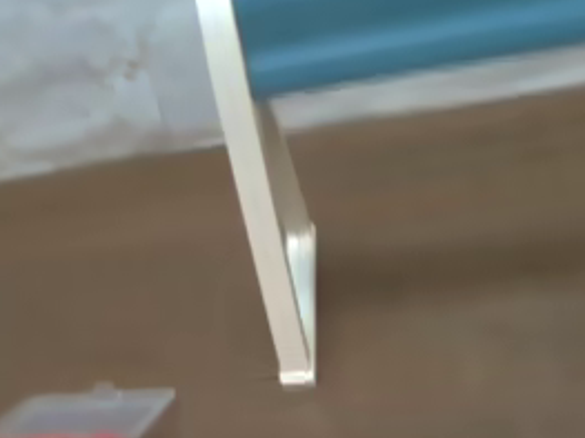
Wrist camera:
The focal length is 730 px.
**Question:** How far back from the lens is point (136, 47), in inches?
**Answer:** 28.9 inches

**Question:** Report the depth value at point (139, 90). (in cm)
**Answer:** 76.1 centimeters

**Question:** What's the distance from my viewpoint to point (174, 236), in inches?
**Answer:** 27.1 inches

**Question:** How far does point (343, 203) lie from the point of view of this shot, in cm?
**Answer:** 67.6 centimeters

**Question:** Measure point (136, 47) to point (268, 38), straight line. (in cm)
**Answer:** 35.0 centimeters

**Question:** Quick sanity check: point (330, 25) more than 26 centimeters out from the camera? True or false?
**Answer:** true

